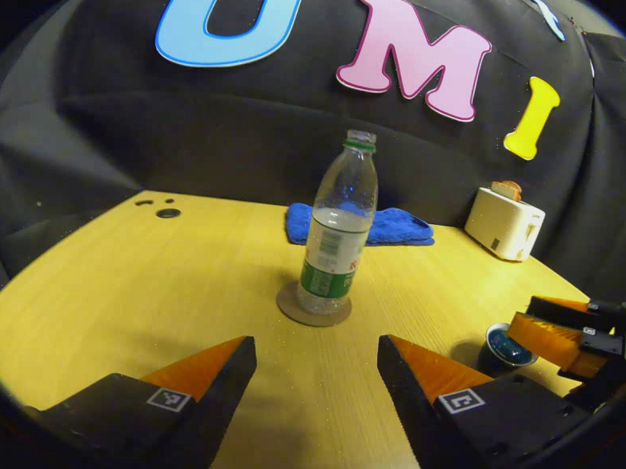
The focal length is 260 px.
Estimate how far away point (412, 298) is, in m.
0.379
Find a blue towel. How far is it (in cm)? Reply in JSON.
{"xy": [399, 229], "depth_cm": 57.3}
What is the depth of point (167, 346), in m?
0.224
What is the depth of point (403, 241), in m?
0.551
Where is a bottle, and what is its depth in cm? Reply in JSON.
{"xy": [346, 197], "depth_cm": 23.4}
